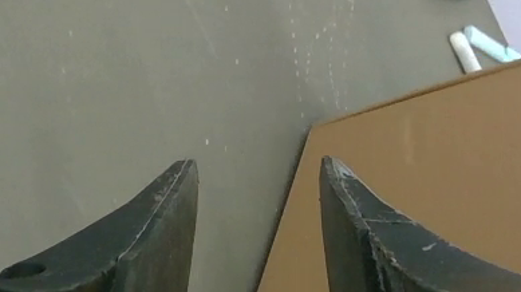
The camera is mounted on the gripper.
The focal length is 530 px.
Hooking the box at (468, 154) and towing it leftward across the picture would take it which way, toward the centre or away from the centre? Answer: toward the centre
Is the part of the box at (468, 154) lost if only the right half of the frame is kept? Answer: no
